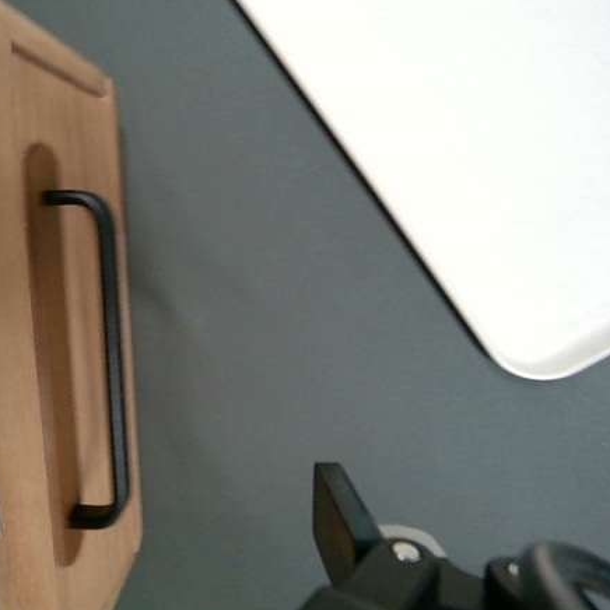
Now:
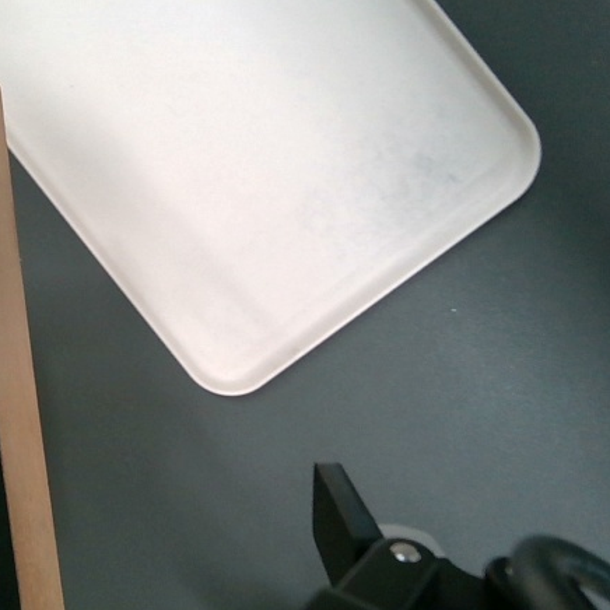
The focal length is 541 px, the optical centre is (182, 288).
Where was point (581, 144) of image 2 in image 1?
out of view
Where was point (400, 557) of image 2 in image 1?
on the gripper
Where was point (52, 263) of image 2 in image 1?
[331, 222]
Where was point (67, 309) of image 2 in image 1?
[342, 275]
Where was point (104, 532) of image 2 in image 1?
hidden
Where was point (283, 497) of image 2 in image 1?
[571, 495]
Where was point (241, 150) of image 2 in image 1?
[581, 103]
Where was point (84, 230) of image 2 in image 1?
[375, 186]
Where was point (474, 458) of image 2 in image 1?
out of view
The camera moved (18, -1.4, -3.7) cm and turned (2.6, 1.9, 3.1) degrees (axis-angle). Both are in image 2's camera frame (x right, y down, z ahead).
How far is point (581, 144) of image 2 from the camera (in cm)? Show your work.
Match in image 1: out of view, so can't triangulate
Estimated depth ≈ 33.4 cm
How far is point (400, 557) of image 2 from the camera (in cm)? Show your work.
Match in image 1: it moves with the camera, so can't triangulate
Estimated depth ≈ 9.3 cm
